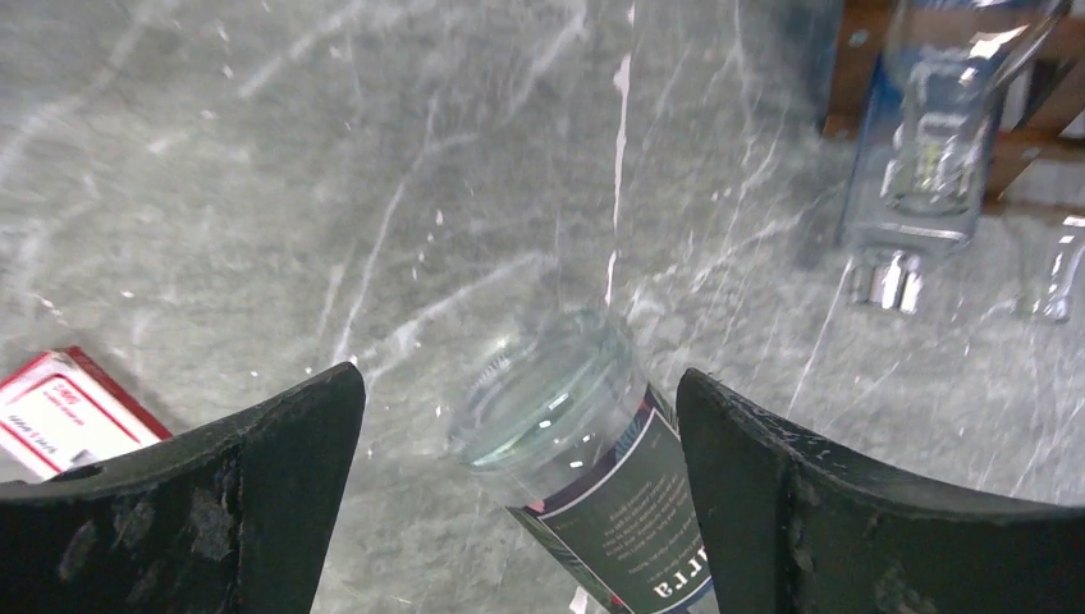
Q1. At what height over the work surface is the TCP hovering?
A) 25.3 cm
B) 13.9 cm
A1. B) 13.9 cm

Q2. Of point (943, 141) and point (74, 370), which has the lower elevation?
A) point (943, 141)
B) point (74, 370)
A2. B) point (74, 370)

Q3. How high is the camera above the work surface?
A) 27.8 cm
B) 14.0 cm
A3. A) 27.8 cm

